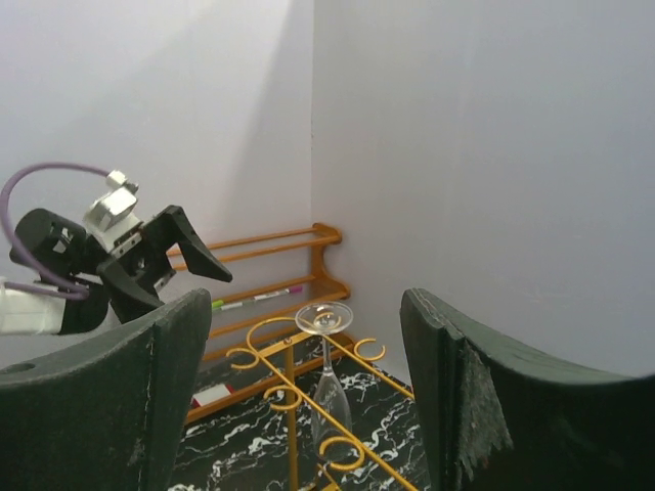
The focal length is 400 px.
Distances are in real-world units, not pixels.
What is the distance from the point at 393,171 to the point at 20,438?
842 millimetres

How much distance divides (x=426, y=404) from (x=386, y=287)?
823 mm

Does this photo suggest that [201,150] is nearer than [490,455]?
No

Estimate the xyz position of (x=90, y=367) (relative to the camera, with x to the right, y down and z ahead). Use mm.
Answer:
(-44, 22, 74)

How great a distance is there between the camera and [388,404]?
838mm

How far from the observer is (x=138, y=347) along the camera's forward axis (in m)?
0.09

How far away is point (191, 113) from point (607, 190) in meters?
0.73

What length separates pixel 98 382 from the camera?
0.241 ft

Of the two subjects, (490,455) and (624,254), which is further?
(624,254)

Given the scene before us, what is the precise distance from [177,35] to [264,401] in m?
0.73

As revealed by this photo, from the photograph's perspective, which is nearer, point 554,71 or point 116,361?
point 116,361

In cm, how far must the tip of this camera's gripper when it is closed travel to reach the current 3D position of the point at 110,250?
39.6

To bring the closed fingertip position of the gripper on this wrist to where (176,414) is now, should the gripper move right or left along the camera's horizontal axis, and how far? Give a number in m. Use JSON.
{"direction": "left", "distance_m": 0.035}

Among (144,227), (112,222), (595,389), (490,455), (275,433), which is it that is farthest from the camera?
(275,433)

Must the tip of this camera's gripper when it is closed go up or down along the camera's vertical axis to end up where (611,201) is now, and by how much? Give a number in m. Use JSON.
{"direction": "up", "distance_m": 0.088}

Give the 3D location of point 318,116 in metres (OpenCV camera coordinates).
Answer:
(-0.023, -0.321, 0.970)

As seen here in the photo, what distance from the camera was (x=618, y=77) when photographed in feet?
1.81

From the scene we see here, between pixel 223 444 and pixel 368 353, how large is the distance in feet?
1.35

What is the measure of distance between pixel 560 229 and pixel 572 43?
10.91 inches

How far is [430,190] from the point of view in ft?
2.63

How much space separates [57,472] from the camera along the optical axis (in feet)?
0.22

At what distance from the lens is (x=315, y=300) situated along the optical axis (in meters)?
1.02

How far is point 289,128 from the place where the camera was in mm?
945

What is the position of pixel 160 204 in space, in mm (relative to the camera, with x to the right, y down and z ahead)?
(-334, -90, 797)

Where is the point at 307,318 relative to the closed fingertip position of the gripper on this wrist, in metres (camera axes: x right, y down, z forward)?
(-0.017, 0.066, 0.335)

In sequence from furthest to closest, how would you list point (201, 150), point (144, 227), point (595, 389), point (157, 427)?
1. point (201, 150)
2. point (144, 227)
3. point (157, 427)
4. point (595, 389)

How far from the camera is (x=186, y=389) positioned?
0.399 feet
